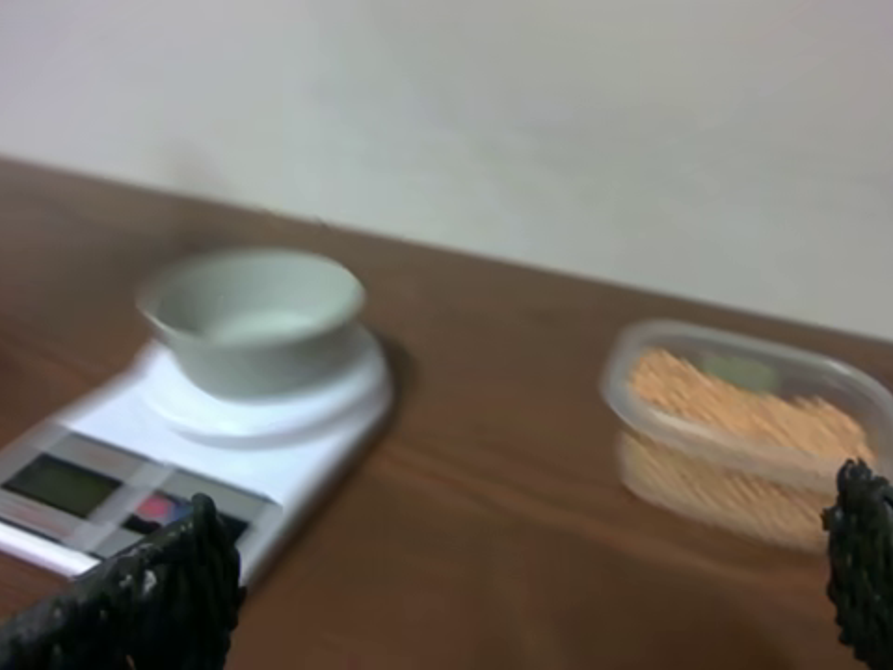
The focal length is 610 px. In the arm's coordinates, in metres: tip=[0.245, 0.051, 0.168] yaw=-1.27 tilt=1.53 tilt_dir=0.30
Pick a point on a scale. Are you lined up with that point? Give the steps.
Scale: pixel (103, 488)
Where the gripper would land if lowered vertically: below the image
Offset right in the image ≈ -0.194 m
Offset up in the image ≈ 0.164 m
Image right, in the arm's axes = (cos(yaw), sin(yaw)) = (cos(-1.27), sin(-1.27)) = (0.296, -0.955)
Image up, in the arm's axes = (-sin(yaw), cos(yaw)) = (0.955, 0.296)
Move = offset right × image right + offset up × image up = -0.194 × (0.296, -0.955) + 0.164 × (0.955, 0.296) = (0.099, 0.234) m
Target = tip + move = (0.245, 0.051) + (0.099, 0.234) = (0.344, 0.285) m
Distance to move = √(0.099² + 0.234²) = 0.254 m
Lined up (within 0.02 m)? 0.254 ≥ 0.02, so no
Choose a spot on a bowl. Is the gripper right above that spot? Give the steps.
Bowl: pixel (252, 317)
Where the gripper would land if lowered vertically: below the image
Offset right in the image ≈ -0.168 m
Offset up in the image ≈ 0.296 m
Image right, in the arm's axes = (cos(yaw), sin(yaw)) = (cos(-1.27), sin(-1.27)) = (0.296, -0.955)
Image up, in the arm's axes = (-sin(yaw), cos(yaw)) = (0.955, 0.296)
Move = offset right × image right + offset up × image up = -0.168 × (0.296, -0.955) + 0.296 × (0.955, 0.296) = (0.233, 0.248) m
Target = tip + move = (0.245, 0.051) + (0.233, 0.248) = (0.478, 0.299) m
Distance to move = √(0.233² + 0.248²) = 0.340 m
Lined up (within 0.02 m)? 0.340 ≥ 0.02, so no
